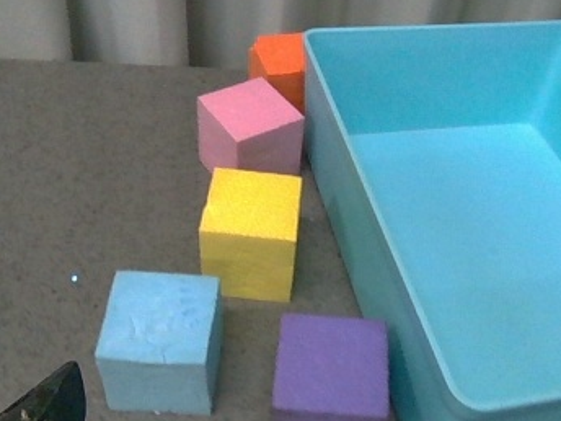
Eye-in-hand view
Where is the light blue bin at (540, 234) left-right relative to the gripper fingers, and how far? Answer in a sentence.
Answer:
I need to move sideways to line up with the light blue bin at (540, 234), and the move is 18.5 centimetres to the right.
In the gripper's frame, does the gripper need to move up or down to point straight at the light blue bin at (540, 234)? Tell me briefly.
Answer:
It's down in the gripper's frame.
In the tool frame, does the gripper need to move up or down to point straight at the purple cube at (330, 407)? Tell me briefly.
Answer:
You'd move down.
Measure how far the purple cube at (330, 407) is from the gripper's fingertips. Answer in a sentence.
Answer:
Right now, the purple cube at (330, 407) is 22.6 centimetres from the gripper tips.
